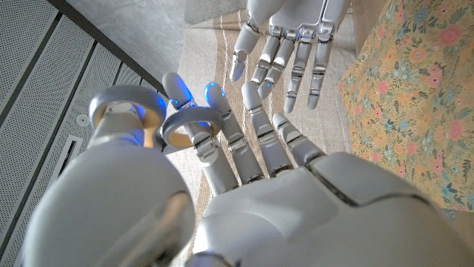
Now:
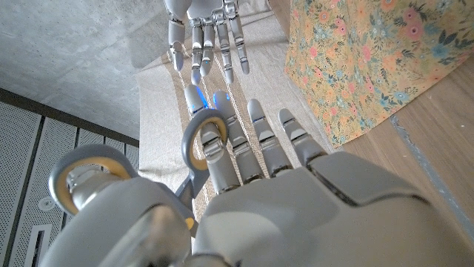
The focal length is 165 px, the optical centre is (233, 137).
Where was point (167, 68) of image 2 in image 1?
[215, 34]
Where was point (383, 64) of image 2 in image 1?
[471, 156]
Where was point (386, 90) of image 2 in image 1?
[458, 184]
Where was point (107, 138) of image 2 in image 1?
[144, 80]
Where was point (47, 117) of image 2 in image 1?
[98, 43]
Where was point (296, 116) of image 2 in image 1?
[330, 140]
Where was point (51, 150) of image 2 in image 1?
[95, 75]
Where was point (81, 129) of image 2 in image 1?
[124, 64]
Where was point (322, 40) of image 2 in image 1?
[400, 80]
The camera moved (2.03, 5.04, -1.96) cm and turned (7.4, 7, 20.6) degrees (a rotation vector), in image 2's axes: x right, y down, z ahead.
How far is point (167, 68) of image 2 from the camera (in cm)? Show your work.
Same point in image 1: (215, 34)
Lens distortion: small, but non-square pixels can throw off triangulation
Depth ≈ 94.9 cm
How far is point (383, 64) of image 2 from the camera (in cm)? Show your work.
Same point in image 1: (471, 156)
Lens distortion: small, but non-square pixels can throw off triangulation
Depth ≈ 23.3 cm
